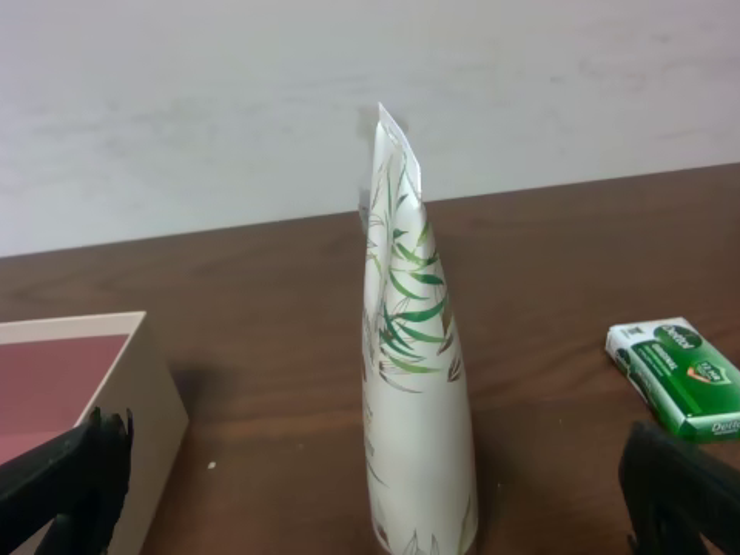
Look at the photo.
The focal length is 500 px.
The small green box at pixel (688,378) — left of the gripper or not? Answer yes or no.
No.
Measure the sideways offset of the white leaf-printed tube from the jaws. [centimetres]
right 1.3
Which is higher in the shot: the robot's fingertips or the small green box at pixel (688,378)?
The small green box at pixel (688,378).
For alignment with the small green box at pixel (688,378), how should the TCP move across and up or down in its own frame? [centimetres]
right 18.3, down 10.4
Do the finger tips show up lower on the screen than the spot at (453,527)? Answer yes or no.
No.
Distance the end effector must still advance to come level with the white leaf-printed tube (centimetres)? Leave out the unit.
7.0
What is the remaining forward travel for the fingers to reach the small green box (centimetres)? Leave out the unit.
16.8
